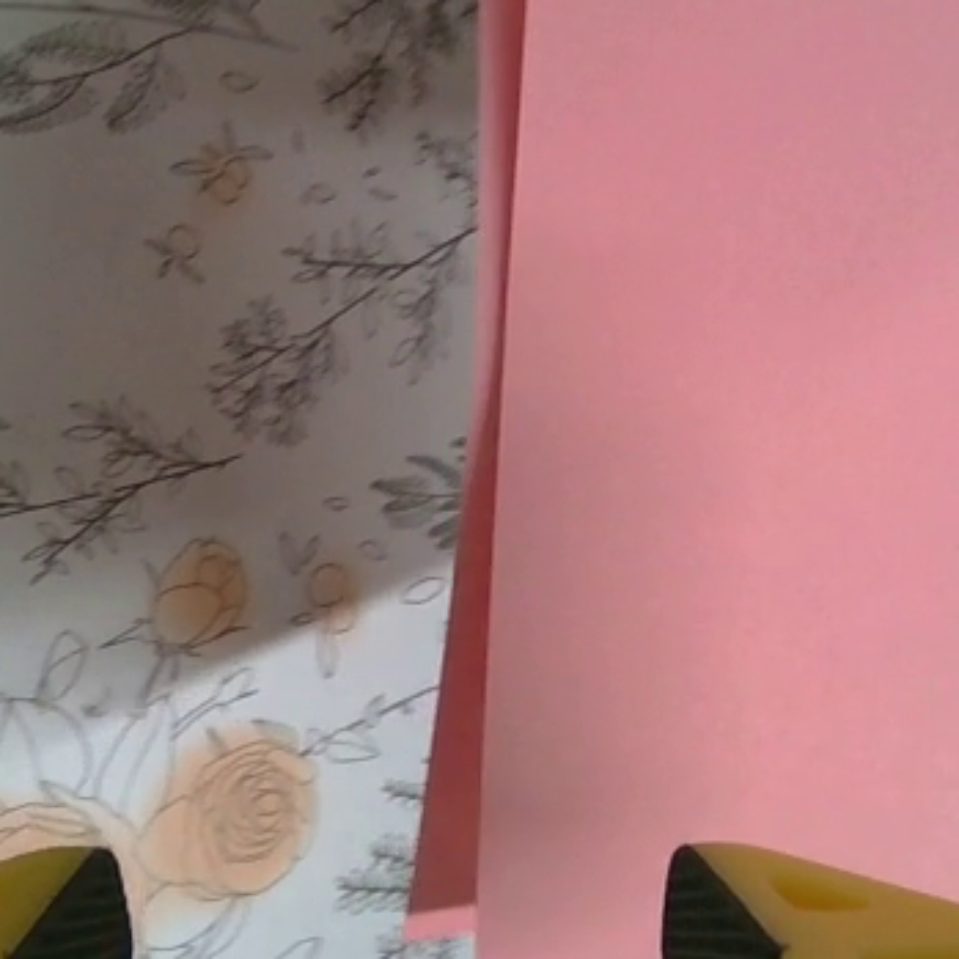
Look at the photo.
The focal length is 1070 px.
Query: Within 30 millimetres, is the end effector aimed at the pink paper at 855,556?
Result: Nope.
